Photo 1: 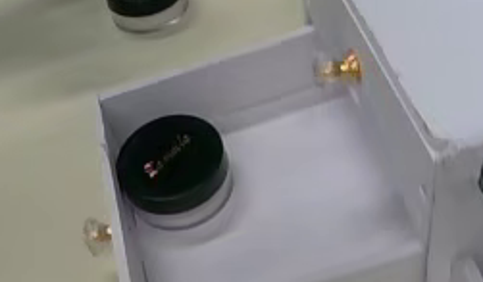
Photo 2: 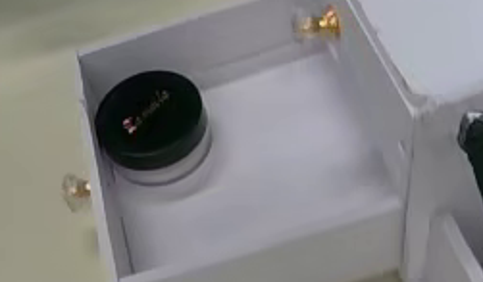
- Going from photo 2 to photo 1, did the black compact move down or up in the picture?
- Down.
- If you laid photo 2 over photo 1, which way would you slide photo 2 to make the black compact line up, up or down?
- Down.
